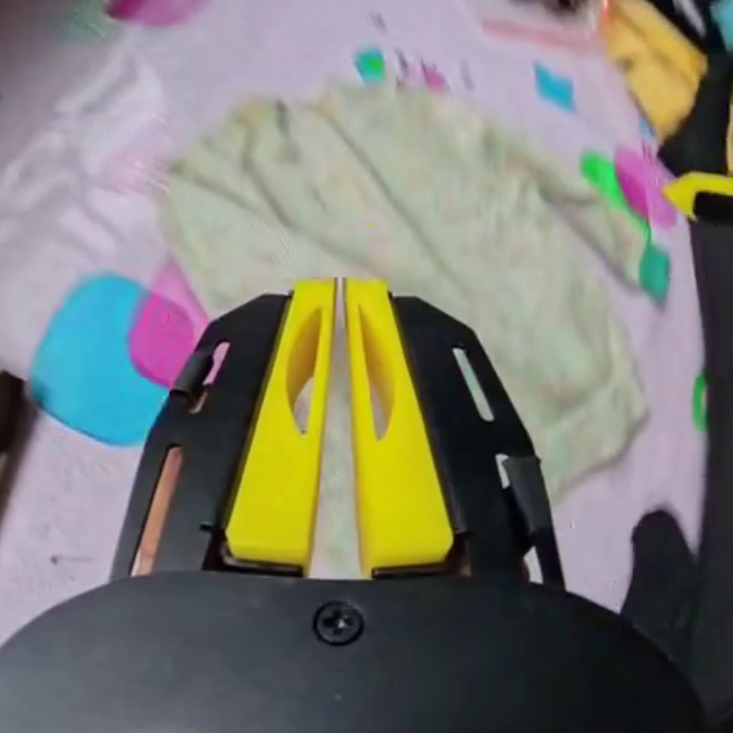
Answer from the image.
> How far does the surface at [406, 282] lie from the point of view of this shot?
Looks like 0.397 m.
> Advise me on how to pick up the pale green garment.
Pinch a raised fold of the fabric gently and lift it slowly so it doesn't snag or slip.
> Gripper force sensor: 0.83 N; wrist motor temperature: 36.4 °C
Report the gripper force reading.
0.83 N
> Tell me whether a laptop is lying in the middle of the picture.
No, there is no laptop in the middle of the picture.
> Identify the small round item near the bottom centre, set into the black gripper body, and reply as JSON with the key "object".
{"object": "screw"}
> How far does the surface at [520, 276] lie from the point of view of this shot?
About 0.429 m.
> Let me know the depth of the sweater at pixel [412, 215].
Roughly 0.417 m from the viewpoint.
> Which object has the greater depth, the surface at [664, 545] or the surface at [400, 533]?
The surface at [664, 545] is deeper.
